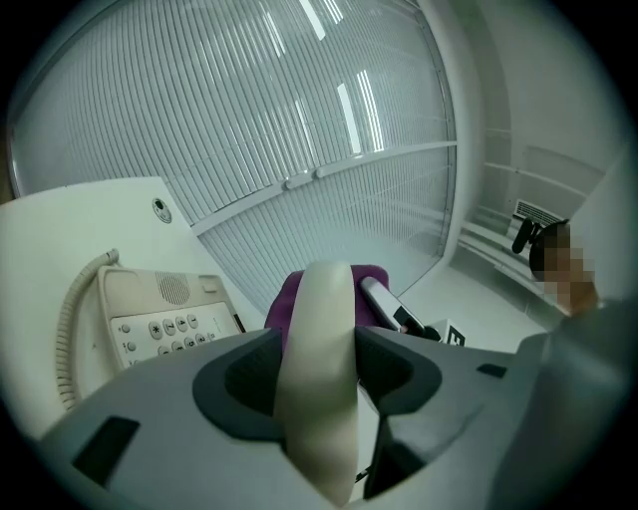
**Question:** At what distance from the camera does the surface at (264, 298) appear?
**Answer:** ~61.1 cm.

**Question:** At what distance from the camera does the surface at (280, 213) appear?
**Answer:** ~49.6 cm.

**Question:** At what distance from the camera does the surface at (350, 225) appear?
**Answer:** ~65.5 cm.

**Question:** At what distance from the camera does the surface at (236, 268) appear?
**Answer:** ~50.5 cm.

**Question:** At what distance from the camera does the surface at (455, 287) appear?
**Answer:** ~132.6 cm.

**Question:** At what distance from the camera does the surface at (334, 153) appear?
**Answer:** ~48.0 cm.

